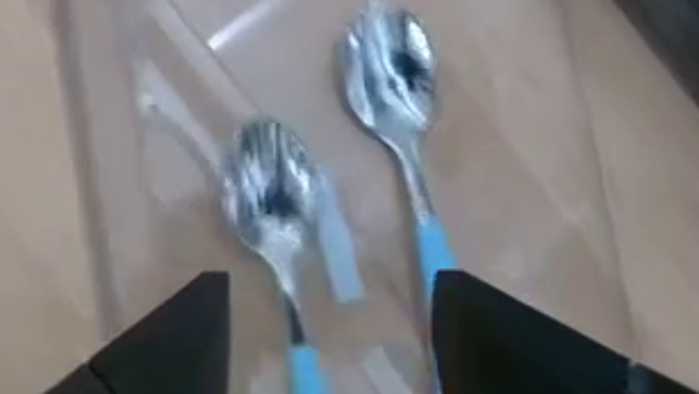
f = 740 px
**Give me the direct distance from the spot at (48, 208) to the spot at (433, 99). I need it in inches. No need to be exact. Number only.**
5

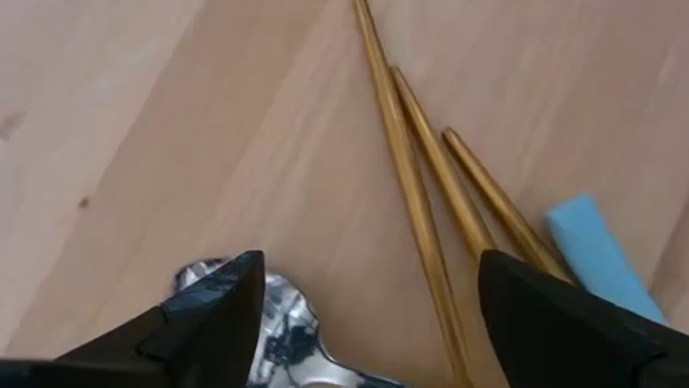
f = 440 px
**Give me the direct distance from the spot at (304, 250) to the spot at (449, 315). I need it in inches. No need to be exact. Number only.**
2

